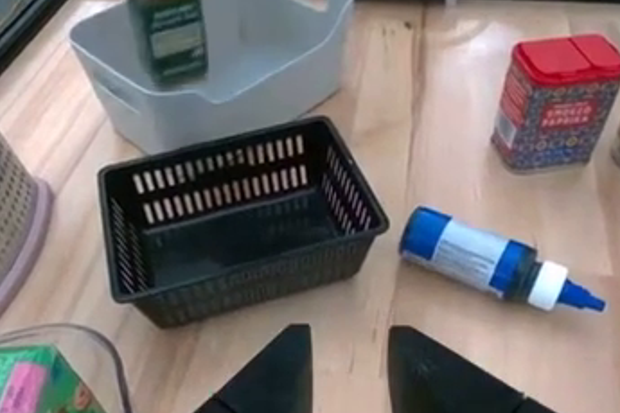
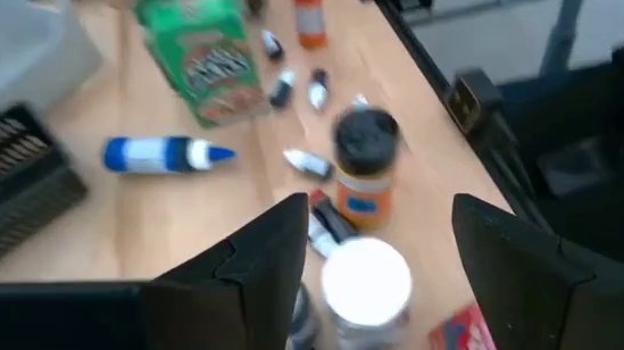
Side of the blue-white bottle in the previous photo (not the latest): right.
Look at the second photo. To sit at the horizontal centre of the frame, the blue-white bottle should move right.
